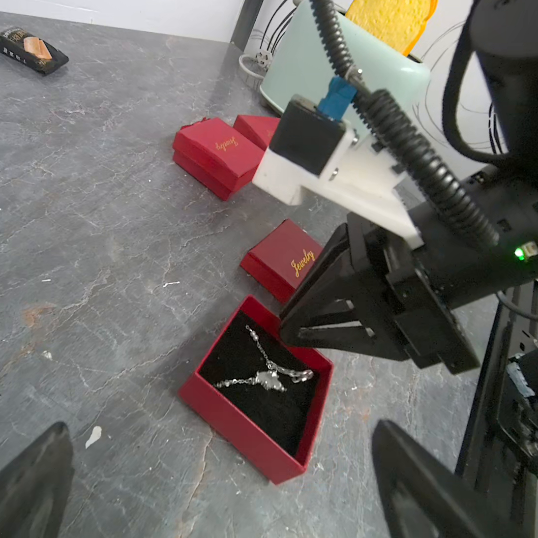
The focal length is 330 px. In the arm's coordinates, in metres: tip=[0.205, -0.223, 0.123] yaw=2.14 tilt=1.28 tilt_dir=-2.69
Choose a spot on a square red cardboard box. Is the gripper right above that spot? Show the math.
Square red cardboard box: at (209, 143)
Where the gripper would land: (134, 508)
Gap right in the picture ≈ 0.017 m
Gap up in the picture ≈ 0.304 m
Picture right, in the arm's axes = (cos(yaw), sin(yaw)) = (cos(2.14), sin(2.14)) = (-0.539, 0.842)
Picture up, in the arm's axes = (-sin(yaw), cos(yaw)) = (-0.842, -0.539)
Move = gap right × picture right + gap up × picture up = 0.017 × (-0.539, 0.842) + 0.304 × (-0.842, -0.539) = (-0.265, -0.150) m
New position = tip + move = (0.205, -0.223) + (-0.265, -0.150) = (-0.060, -0.373) m
Distance to move = √((-0.265)² + (-0.150)²) = 0.305 m
Lined up (within 0.02 m)? 0.305 ≥ 0.02, so no
